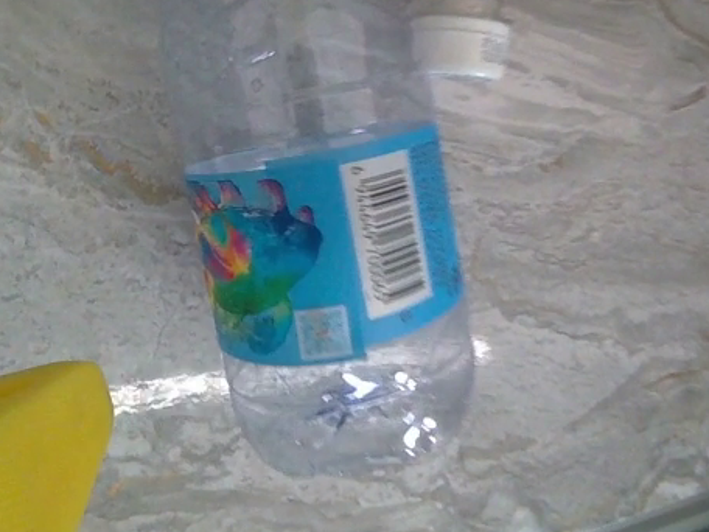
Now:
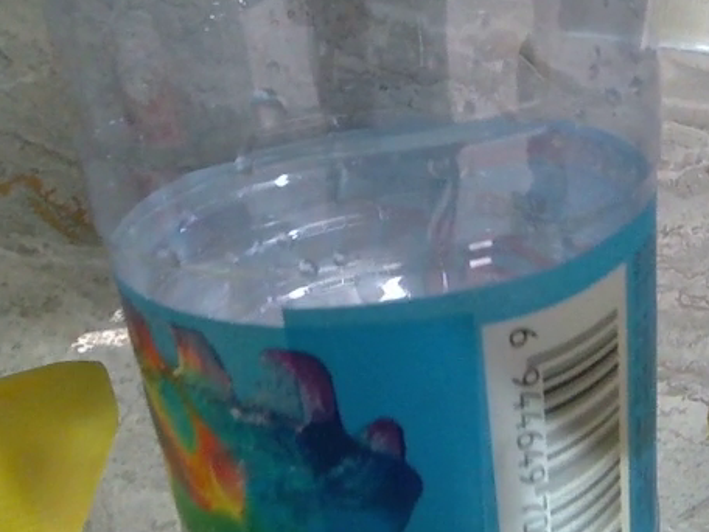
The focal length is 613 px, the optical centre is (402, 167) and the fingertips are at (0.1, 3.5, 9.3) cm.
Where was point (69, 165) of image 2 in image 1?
[146, 158]
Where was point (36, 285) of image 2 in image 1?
[125, 228]
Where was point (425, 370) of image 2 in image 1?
[319, 185]
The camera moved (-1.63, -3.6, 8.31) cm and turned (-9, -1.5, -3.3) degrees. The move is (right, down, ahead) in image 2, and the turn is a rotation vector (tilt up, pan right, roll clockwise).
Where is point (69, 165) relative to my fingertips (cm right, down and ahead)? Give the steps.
Match in image 1: (146, 158)
Lens distortion: small
With the camera's turn undone = (146, 158) rotated by (9, 1.5, 3.3) degrees = (164, 47)
Disparity in y = 47 - 165 = -118 px
Pixels from centre = 47 - 167 = -120 px
Depth = (focal length · move down - pixels from centre · move ahead) / disparity = (613 · (-3.6) - (-120) · 8.31) / (-118) = (-2206.8 - (-997.2)) / (-118) = -1209.6 / (-118) = 10.3 cm
Right of the camera = (x - centre x) · depth / focal length = (69 - 402) · 10.3 / 613 = -5.6 cm
Down from the camera = (y - centre y) · depth / focal length = (165 - 167) · 10.3 / 613 = 0.0 cm
From the fingertips = (right, down, depth) - fingertips = (-5.6, 0.0, 10.3) - (0.1, 3.5, 9.3) = (-5.7, -3.5, 1.0) cm
Would closing now pinch that exact spot? no
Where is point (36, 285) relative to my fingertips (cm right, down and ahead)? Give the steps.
Match in image 1: (125, 228)
Lens distortion: small
With the camera's turn undone = (125, 228) rotated by (9, 1.5, 3.3) degrees = (144, 116)
Disparity in y = 116 - 285 = -169 px
Pixels from centre = 116 - 167 = -51 px
Depth = (focal length · move down - pixels from centre · move ahead) / disparity = (613 · (-3.6) - (-51) · 8.31) / (-169) = (-2206.8 - (-423.81)) / (-169) = -1782.99 / (-169) = 10.6 cm
Right of the camera = (x - centre x) · depth / focal length = (36 - 402) · 10.6 / 613 = -6.3 cm
Down from the camera = (y - centre y) · depth / focal length = (285 - 167) · 10.6 / 613 = 2.0 cm
From the fingertips = (right, down, depth) - fingertips = (-6.3, 2.0, 10.6) - (0.1, 3.5, 9.3) = (-6.4, -1.5, 1.3) cm
Would closing now pinch that exact spot? no
